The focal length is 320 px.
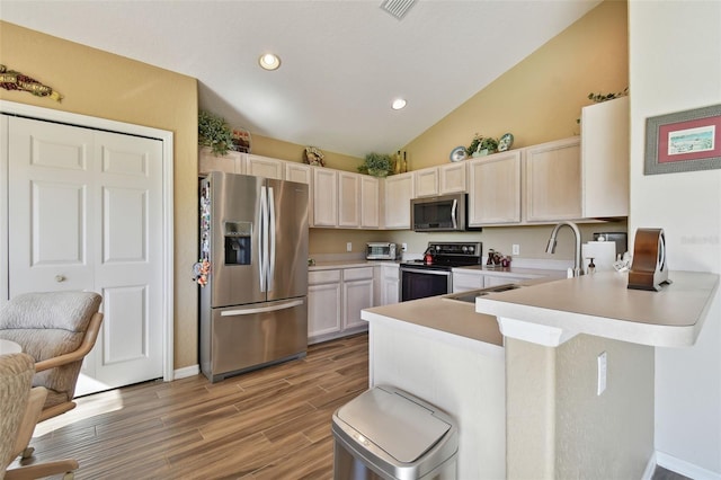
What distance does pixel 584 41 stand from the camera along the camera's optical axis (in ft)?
9.85

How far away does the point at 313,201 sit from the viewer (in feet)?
12.7

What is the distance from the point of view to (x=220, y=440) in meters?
1.91

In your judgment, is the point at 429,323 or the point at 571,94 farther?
the point at 571,94

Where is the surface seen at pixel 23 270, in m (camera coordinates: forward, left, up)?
(2.21, 2.35, -0.22)

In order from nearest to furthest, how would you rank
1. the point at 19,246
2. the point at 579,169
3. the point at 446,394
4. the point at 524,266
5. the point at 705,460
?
the point at 446,394 < the point at 705,460 < the point at 19,246 < the point at 579,169 < the point at 524,266

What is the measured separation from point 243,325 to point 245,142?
1.95 metres

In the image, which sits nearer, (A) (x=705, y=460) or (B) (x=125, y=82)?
(A) (x=705, y=460)

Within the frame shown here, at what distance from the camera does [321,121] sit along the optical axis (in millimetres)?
3777

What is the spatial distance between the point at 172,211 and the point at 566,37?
13.3 feet

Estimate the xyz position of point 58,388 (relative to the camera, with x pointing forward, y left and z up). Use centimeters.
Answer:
(159, 152, -74)

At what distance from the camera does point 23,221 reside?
221 cm

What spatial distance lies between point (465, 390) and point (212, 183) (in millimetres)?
2503

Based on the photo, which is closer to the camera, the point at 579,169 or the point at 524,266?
the point at 579,169

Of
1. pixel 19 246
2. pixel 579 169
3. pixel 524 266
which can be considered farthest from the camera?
pixel 524 266

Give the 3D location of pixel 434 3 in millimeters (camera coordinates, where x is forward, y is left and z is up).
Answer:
(2574, -599, 1915)

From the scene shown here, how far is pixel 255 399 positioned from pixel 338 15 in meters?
3.08

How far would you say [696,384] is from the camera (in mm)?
1616

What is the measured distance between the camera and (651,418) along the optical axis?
1.68 meters

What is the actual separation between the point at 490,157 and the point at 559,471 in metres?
3.09

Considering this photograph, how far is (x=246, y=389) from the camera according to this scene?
2.58 meters

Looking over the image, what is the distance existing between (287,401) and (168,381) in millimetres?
1128

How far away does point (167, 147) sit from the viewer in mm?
2717
